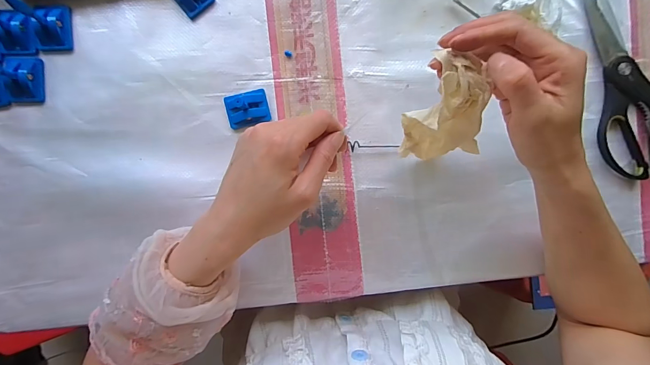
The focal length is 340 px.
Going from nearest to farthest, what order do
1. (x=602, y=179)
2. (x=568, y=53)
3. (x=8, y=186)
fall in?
(x=568, y=53) → (x=8, y=186) → (x=602, y=179)

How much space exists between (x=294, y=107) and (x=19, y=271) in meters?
0.334

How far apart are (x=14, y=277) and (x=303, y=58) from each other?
0.379m

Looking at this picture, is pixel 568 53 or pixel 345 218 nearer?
pixel 568 53

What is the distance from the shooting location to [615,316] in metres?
0.340

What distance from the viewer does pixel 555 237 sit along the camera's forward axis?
326mm

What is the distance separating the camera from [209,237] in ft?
0.892

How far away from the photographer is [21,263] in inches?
13.98

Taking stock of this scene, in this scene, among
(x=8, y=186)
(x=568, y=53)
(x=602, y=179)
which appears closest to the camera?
(x=568, y=53)

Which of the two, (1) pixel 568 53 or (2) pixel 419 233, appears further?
(2) pixel 419 233

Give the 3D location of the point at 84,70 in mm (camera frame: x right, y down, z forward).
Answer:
(-254, -118, 359)

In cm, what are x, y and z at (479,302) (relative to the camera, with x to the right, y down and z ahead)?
(55.5, 43.2, 122.3)

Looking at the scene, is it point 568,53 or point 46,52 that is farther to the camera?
point 46,52

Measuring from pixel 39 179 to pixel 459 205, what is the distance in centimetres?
44.8

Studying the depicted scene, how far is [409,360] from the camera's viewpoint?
31.9 cm

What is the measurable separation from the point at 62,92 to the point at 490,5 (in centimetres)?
46.5

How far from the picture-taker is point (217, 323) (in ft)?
0.981

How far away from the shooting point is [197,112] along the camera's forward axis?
1.197 ft

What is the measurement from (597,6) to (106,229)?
58.2 centimetres

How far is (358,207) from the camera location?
37.1 centimetres

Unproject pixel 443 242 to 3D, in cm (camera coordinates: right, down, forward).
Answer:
(13.4, 6.8, 38.6)

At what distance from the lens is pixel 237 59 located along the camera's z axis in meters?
0.363

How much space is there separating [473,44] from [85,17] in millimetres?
385
